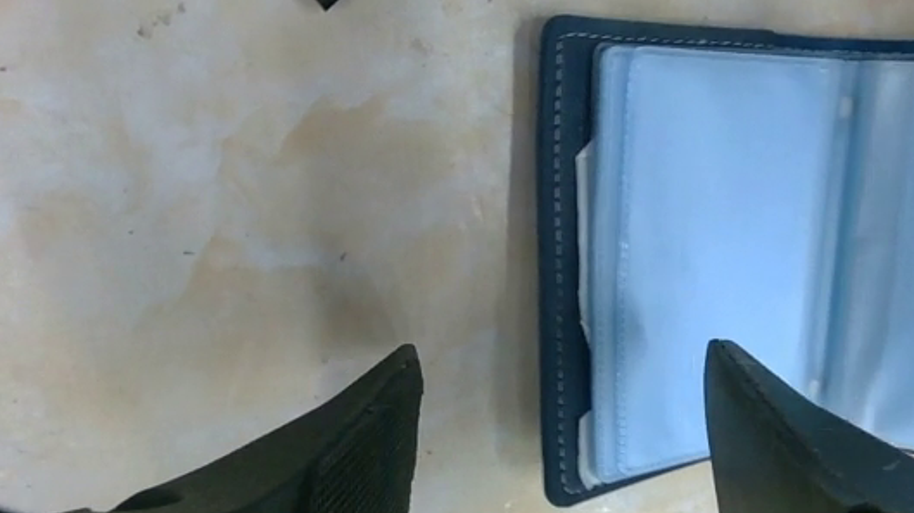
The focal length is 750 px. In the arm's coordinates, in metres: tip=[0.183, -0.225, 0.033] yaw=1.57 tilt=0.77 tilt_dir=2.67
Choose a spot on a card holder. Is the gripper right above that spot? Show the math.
Card holder: at (864, 215)
Spot straight below the gripper: (544, 341)
Gap right in the picture ≈ 0.076 m
Gap up in the picture ≈ 0.025 m
Picture right, in the arm's axes = (cos(yaw), sin(yaw)) = (cos(1.57), sin(1.57)) = (0.001, 1.000)
Picture up, in the arm's axes = (-sin(yaw), cos(yaw)) = (-1.000, 0.001)
Move = gap right · picture right + gap up · picture up = 0.076 · (0.001, 1.000) + 0.025 · (-1.000, 0.001) = (-0.025, 0.076) m
New position = tip + move = (0.183, -0.225) + (-0.025, 0.076) = (0.158, -0.149) m
Length of the move = √((-0.025)² + 0.076²) = 0.080 m
Lined up (within 0.02 m)? 0.080 ≥ 0.02, so no
